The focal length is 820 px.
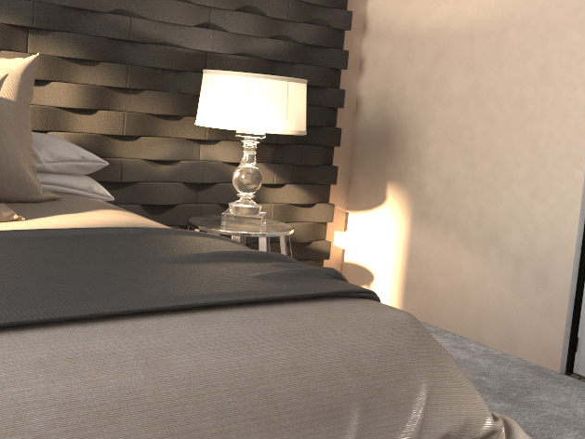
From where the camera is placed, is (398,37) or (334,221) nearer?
(398,37)

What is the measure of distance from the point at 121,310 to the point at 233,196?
241 cm

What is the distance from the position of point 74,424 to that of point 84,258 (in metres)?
0.62

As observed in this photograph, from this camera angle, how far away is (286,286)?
181 centimetres

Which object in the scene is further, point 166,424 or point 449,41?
point 449,41

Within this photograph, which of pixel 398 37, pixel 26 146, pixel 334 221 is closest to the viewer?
pixel 26 146

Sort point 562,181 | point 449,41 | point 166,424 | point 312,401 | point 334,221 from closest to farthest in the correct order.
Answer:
point 166,424 < point 312,401 < point 562,181 < point 449,41 < point 334,221

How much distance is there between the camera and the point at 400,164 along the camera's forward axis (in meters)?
4.10

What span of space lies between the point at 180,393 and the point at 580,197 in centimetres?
234

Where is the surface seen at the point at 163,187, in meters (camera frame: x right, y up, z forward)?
(-0.57, 0.14, 3.67)

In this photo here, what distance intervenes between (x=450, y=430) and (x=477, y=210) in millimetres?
2115

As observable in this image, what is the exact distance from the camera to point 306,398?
1.50 m

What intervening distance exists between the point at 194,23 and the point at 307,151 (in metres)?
0.86

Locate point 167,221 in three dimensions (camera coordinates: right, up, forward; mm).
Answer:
(-560, -9, 3756)

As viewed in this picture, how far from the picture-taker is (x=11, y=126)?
257 centimetres

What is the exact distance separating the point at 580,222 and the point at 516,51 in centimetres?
81

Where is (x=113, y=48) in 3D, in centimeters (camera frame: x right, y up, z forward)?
(-74, 71, 347)

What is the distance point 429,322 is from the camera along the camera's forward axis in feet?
13.0

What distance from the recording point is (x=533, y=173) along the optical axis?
3433 mm

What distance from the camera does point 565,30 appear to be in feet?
10.8

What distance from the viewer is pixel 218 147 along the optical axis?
384 centimetres

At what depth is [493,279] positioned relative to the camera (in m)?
3.62

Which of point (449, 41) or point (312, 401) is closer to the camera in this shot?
point (312, 401)
